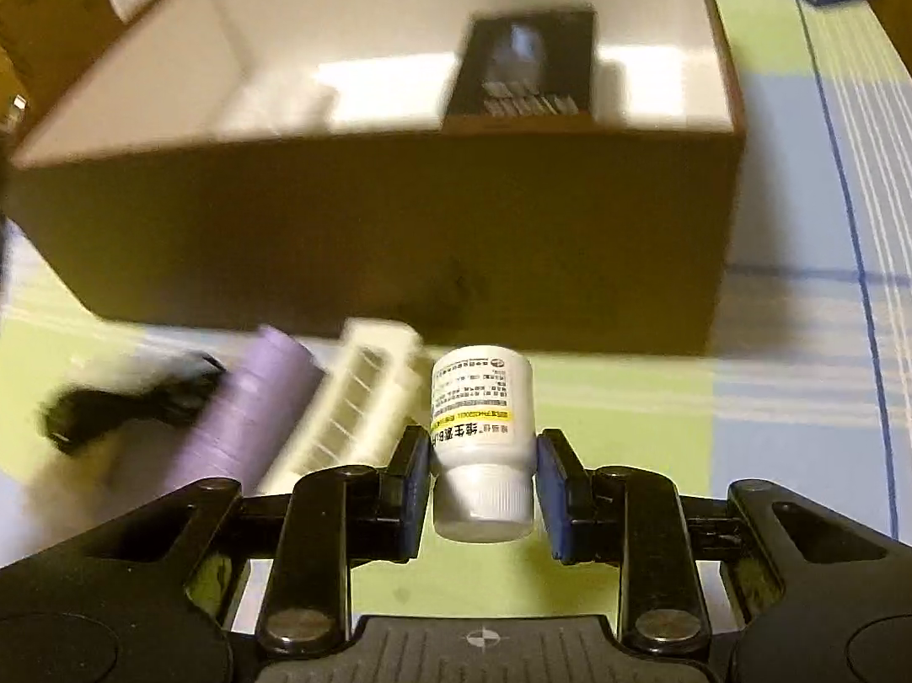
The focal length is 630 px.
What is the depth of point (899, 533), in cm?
18.4
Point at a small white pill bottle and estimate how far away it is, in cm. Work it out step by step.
Position in the image: (482, 435)
Endpoints: (478, 346), (488, 543)
Size in pixels = √((488 − 478)² + (543 − 346)²) = 197 px
Actual size ≈ 4.4 cm
Depth = focal length × actual size / size in pixels = 630 × 4.4 / 197 = 14.1 cm
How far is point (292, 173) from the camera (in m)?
0.20
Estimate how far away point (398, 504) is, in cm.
9.9
